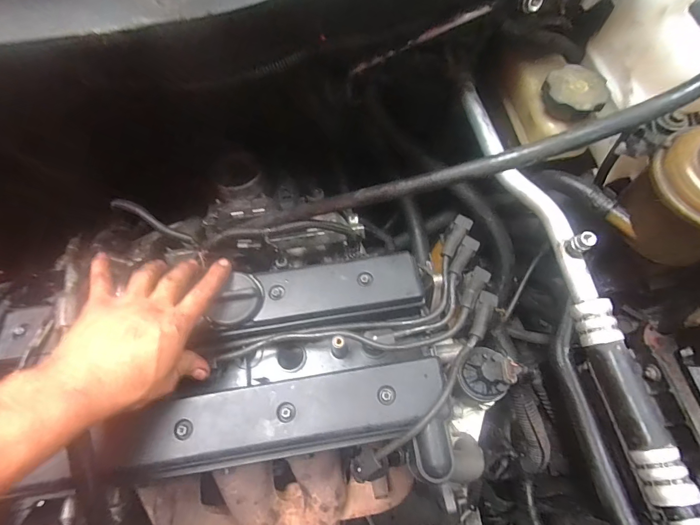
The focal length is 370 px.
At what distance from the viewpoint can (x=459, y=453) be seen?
1.405 feet

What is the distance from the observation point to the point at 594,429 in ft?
1.19

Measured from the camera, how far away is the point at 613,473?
34.2 centimetres

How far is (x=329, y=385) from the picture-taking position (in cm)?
35.0

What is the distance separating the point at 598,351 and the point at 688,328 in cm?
21.9

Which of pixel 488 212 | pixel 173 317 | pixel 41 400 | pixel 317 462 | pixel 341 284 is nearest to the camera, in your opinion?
pixel 41 400

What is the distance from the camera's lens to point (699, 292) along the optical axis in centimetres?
38.1

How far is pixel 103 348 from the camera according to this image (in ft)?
0.93

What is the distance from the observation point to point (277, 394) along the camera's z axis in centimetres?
34.6

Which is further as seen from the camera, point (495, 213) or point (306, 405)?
point (495, 213)

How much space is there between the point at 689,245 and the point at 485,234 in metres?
0.23

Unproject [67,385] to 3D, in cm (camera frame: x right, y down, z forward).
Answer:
(-19.4, 8.5, 25.7)

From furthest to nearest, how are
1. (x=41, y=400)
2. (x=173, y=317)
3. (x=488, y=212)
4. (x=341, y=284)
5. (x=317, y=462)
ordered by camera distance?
(x=488, y=212) → (x=317, y=462) → (x=341, y=284) → (x=173, y=317) → (x=41, y=400)

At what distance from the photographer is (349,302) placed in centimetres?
38.3

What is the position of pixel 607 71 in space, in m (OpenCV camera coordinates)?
(0.262, -0.194, 0.379)

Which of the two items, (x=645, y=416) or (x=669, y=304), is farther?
(x=669, y=304)

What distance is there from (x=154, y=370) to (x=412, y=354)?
9.79 inches

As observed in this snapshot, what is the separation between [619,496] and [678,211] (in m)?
0.25

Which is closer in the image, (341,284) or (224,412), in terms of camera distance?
(224,412)

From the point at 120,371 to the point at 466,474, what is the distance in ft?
1.20

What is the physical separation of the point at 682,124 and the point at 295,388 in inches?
15.77

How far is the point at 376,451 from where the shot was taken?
34.4 centimetres

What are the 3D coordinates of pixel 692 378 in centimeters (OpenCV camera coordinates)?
(36.6, 12.4, 39.8)
